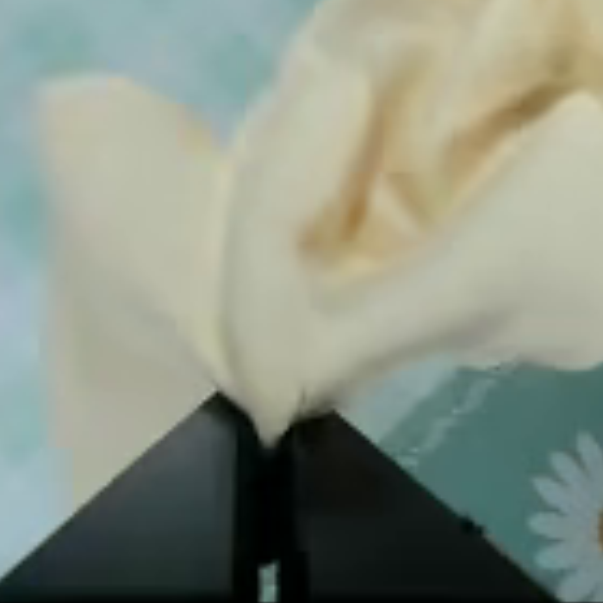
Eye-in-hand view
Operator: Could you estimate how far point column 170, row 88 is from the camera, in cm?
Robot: Around 61.2 centimeters.
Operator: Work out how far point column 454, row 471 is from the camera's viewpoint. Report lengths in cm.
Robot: Point column 454, row 471 sits about 59.3 centimeters away.
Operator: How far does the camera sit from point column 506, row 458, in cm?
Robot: That's 60.1 centimeters.
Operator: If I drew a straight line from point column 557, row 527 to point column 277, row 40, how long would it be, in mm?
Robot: I'd say 333 millimeters.
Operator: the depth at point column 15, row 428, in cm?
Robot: Somewhere near 55.0 centimeters.
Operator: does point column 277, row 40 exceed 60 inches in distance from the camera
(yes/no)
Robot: no
